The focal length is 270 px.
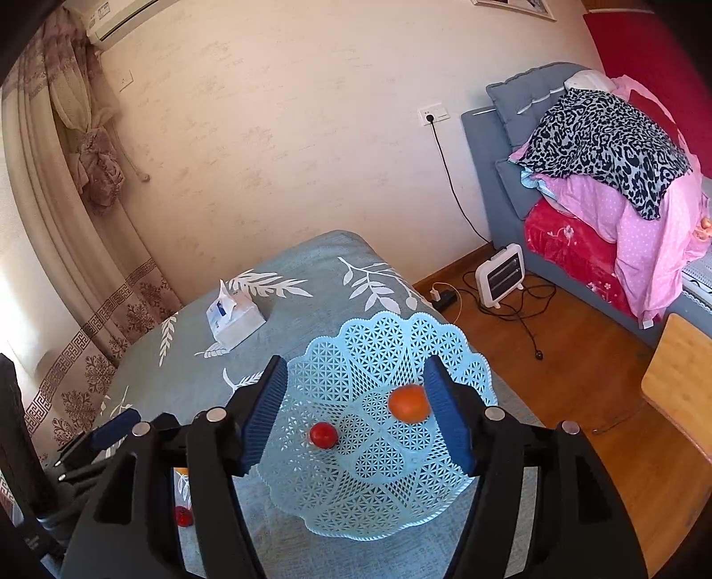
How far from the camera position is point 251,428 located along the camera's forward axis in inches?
2.89

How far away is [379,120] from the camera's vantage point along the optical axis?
1091 mm

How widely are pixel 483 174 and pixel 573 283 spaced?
29.35 inches

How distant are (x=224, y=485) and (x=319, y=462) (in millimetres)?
217

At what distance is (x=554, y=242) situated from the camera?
0.986 m

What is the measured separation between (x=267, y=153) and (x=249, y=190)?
0.597 feet

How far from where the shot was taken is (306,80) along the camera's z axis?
3.035 feet

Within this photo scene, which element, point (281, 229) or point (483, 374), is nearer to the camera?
point (483, 374)

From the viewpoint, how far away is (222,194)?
1.049 meters

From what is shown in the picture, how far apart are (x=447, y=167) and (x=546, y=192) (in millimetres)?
534

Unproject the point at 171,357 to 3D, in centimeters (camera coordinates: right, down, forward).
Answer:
(-40.8, 14.7, 50.5)

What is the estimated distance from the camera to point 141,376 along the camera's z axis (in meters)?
0.494

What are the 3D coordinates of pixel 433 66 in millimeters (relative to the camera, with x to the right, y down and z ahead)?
(412, -1157, 1003)

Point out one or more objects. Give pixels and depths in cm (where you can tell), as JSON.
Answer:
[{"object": "pale blue lattice basket", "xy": [356, 503], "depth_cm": 17.8}, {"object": "small red fruit", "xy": [323, 434], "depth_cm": 23.6}, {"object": "curtain", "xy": [66, 249]}]

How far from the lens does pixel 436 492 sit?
154 millimetres

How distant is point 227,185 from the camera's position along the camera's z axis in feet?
3.416

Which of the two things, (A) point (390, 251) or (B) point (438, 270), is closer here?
(A) point (390, 251)
